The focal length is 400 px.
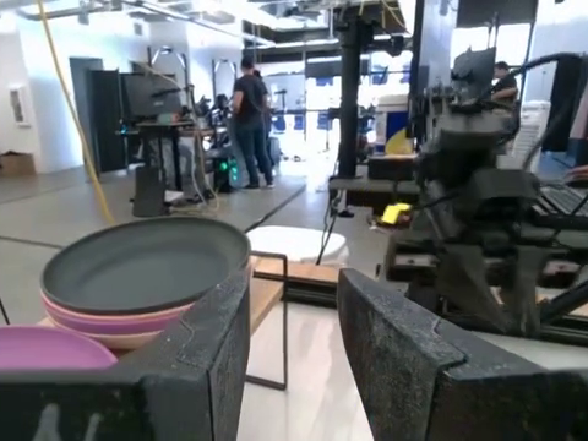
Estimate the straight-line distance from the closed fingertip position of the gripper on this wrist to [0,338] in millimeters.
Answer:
273

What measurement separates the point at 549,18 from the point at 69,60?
18.887 feet

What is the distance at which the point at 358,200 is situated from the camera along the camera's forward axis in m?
1.048

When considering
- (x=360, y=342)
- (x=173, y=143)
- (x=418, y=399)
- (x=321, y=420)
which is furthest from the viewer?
(x=173, y=143)

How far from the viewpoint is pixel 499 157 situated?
1.365ft

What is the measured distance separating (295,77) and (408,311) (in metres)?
5.138

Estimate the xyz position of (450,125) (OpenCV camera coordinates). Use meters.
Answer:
(0.154, -0.094, 0.408)

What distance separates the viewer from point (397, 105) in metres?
1.150

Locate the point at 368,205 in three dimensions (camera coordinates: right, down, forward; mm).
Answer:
(185, -39, 1028)

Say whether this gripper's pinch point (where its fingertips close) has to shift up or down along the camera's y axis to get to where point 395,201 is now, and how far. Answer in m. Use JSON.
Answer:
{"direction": "up", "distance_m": 0.065}

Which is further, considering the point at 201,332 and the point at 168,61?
the point at 168,61

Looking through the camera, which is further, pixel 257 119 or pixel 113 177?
pixel 113 177

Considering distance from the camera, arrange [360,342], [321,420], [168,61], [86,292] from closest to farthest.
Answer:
[360,342], [86,292], [321,420], [168,61]

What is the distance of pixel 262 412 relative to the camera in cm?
46.0

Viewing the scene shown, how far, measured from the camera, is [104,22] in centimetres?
490.1

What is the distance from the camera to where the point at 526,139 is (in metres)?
2.769

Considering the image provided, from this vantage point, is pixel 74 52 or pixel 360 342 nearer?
pixel 360 342

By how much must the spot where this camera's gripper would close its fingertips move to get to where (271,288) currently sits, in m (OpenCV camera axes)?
(-0.027, 0.056, 0.335)

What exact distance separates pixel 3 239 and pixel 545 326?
388.5 centimetres

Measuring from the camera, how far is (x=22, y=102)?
198.96 inches

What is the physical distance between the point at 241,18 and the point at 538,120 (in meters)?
3.683

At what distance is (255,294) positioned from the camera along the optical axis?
1.385 feet

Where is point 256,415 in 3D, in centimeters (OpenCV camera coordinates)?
(-4.4, 22.6, 45.4)

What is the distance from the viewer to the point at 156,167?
12.674 feet

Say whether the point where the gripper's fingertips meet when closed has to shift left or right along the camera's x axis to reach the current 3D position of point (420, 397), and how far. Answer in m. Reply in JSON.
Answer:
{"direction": "right", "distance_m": 0.020}

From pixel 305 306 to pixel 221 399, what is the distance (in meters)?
0.631

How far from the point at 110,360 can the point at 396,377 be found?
26.0 centimetres
